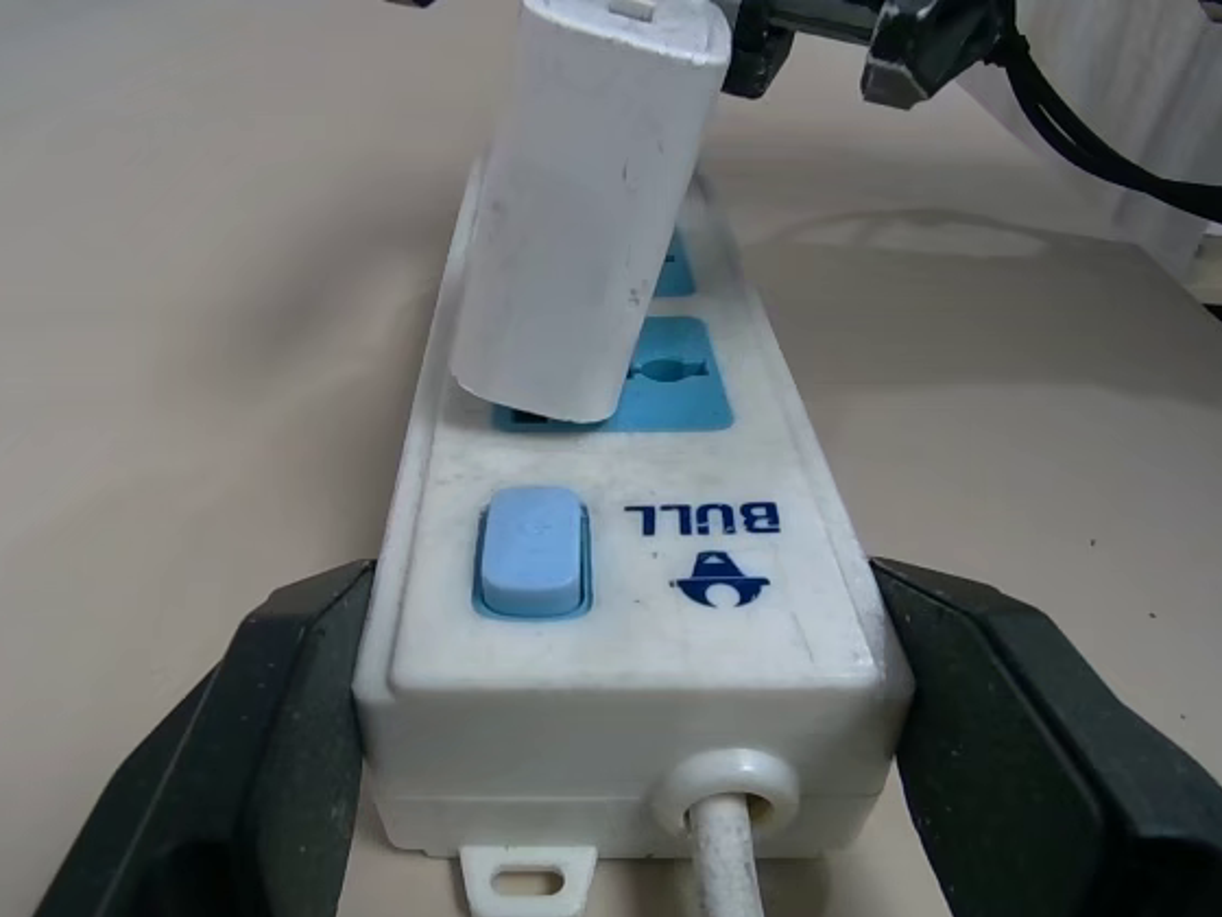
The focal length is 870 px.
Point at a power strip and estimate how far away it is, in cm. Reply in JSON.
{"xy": [629, 623], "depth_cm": 9.2}
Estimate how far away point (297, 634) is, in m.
0.082
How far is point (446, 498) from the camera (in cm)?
11.1
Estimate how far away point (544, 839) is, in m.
0.102
